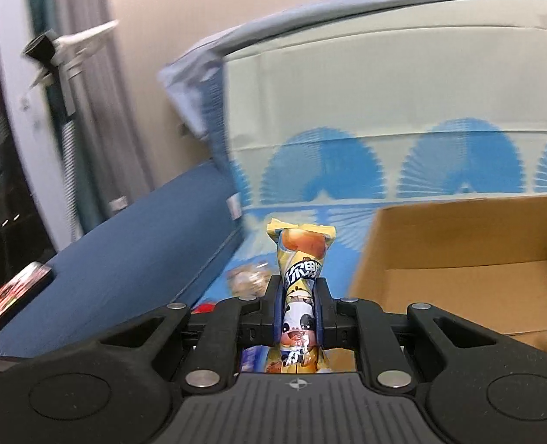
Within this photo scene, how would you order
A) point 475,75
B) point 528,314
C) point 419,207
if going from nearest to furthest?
point 528,314 < point 419,207 < point 475,75

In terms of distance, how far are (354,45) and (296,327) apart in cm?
62.0

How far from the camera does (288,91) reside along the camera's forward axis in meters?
0.644

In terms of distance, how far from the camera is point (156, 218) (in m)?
0.534

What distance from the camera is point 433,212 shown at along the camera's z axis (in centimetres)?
37.0

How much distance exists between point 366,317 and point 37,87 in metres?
1.162

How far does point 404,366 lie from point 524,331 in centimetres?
32.3

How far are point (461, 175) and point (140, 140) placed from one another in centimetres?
98.6

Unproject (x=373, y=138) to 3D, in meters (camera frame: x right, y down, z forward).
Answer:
(0.194, -0.163, 0.603)

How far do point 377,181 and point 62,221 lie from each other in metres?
1.059

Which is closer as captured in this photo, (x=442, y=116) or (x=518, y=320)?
(x=518, y=320)

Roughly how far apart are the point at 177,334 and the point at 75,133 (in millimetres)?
900

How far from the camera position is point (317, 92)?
0.622 meters

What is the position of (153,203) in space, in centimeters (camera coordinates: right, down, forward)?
(-22.4, -3.2, 57.7)

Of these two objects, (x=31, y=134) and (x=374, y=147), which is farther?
(x=31, y=134)

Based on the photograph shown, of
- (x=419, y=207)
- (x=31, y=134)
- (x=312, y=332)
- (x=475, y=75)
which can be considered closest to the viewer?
(x=312, y=332)

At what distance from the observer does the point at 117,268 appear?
42.5 cm

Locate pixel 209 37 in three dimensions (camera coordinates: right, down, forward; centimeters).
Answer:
(-18.3, -50.2, 78.0)

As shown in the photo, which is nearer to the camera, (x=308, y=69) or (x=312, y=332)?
(x=312, y=332)

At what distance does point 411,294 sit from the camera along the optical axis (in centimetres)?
37.8

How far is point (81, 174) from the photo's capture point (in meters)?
0.822

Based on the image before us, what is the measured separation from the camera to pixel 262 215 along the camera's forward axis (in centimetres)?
73.6

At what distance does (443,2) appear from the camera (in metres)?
0.478
